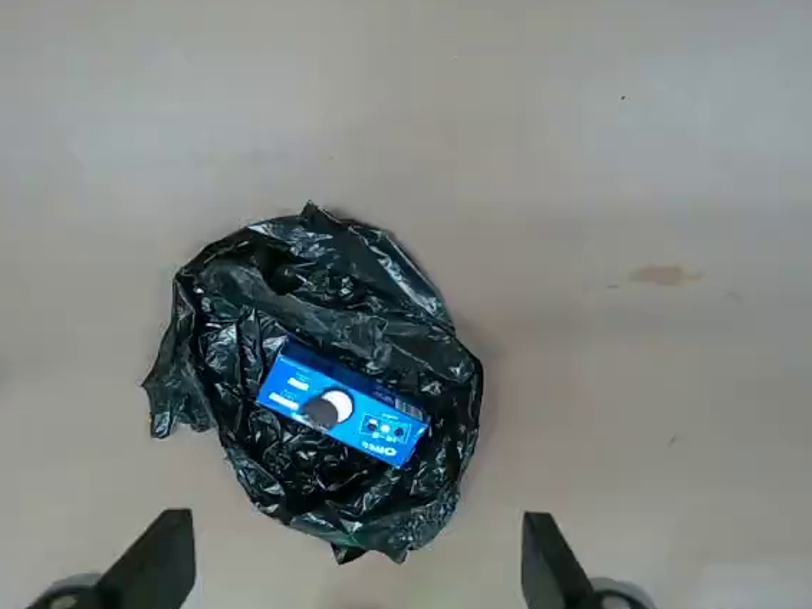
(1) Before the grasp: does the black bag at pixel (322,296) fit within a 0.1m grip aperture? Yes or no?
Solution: no
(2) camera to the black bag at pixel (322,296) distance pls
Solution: about 52.0cm
